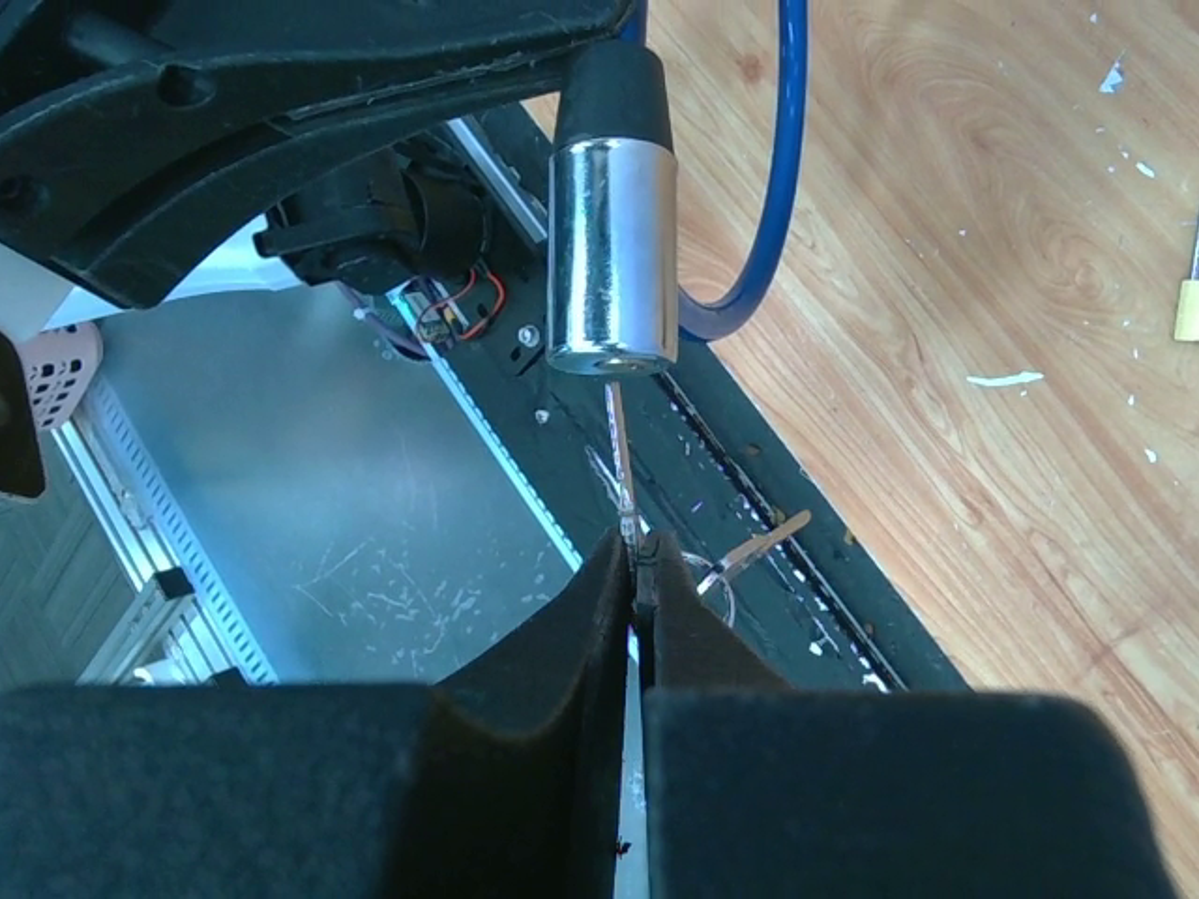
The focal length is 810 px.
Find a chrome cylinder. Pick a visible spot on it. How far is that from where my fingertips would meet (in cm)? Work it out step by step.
Where the fingertips would meet: pixel (642, 551), depth ≈ 14.9 cm
Chrome cylinder: pixel (613, 173), depth ≈ 14.4 cm
Ahead = object depth - fingertip depth = 14.4 - 14.9 = -0.5 cm
Right of the fingertips ≈ -0.5 cm
Down from the fingertips ≈ -6.8 cm
Distance = √(ahead² + right² + down²) = √((-0.5)² + (-0.5)² + (-6.8)²) = 6.8 cm
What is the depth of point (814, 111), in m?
0.413
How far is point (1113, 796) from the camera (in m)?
0.032
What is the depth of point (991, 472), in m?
0.395
